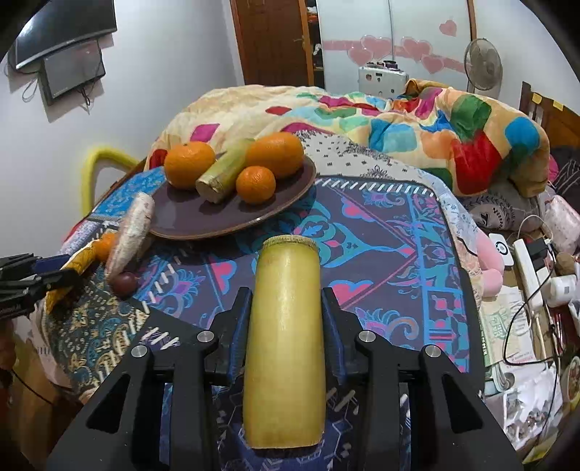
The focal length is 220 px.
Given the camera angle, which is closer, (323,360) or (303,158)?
(323,360)

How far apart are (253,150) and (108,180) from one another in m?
1.335

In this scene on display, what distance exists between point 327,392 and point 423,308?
0.079 meters

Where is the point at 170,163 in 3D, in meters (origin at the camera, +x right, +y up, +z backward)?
(-0.132, 0.089, -0.227)

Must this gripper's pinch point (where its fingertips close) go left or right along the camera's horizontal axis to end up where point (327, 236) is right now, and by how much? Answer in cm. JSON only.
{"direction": "right", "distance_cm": 3.4}

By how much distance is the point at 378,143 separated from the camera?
1.449 ft

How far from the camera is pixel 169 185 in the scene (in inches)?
10.14

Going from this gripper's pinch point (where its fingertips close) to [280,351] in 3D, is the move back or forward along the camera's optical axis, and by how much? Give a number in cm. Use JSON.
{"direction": "back", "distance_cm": 4.9}

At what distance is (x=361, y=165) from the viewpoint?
245 mm

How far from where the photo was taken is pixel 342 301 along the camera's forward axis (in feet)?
0.442

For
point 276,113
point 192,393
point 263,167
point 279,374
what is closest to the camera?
point 192,393

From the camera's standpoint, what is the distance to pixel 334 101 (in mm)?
764

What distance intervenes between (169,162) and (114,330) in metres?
0.190

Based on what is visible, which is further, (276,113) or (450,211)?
(276,113)

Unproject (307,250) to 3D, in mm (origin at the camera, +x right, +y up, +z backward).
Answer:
(12, -5, -116)

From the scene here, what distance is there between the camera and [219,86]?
6.306ft

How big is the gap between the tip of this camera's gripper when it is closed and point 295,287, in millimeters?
33

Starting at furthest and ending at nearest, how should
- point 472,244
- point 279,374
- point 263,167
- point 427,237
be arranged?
point 472,244 → point 263,167 → point 427,237 → point 279,374

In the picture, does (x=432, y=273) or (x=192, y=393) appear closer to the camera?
(x=192, y=393)

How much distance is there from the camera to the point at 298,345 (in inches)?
3.23

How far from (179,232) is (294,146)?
137 mm

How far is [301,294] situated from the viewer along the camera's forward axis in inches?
3.88

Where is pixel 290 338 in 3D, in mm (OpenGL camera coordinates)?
(3, -39, -84)

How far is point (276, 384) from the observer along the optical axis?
70mm

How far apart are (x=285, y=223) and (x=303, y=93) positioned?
796 millimetres

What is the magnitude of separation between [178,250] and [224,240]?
4.5 cm

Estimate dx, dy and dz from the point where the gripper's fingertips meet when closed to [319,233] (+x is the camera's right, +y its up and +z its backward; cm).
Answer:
(2.8, 4.2, -5.3)
